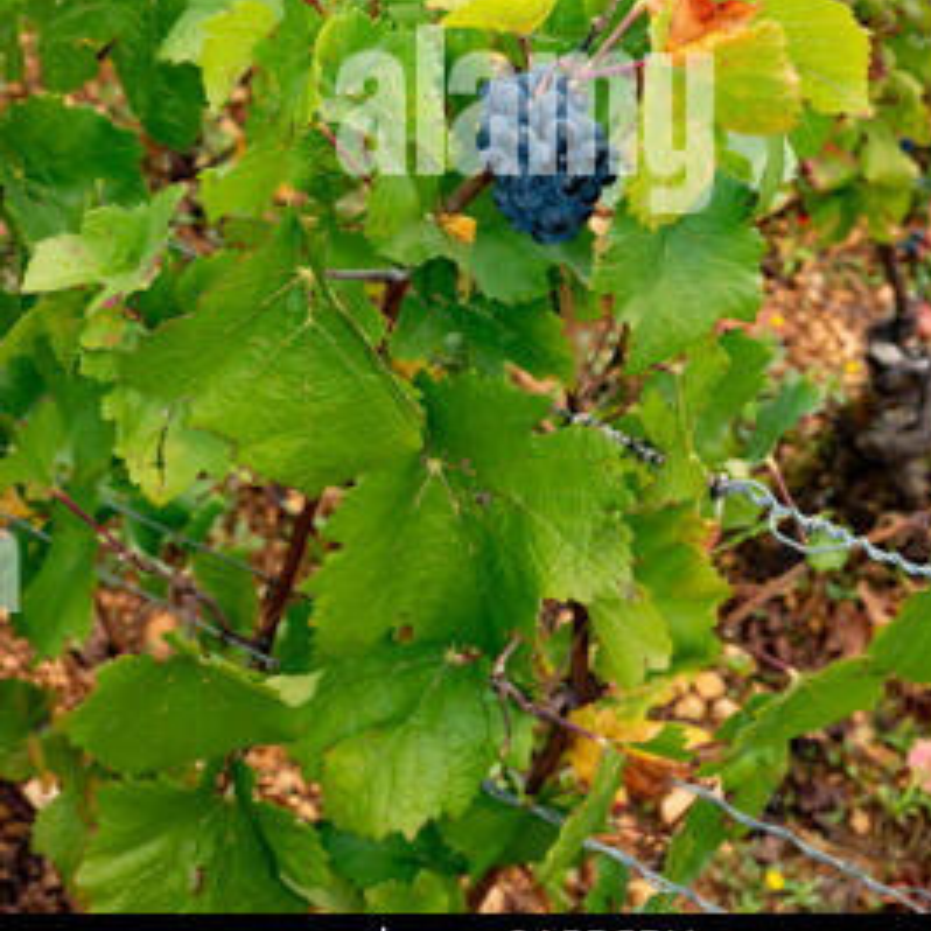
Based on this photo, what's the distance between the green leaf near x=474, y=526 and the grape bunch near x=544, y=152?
25.4 cm

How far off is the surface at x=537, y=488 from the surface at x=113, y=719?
32.6 cm

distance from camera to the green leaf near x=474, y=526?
120.0 cm

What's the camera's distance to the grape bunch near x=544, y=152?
104.8 cm

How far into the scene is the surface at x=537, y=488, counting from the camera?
119.2 cm

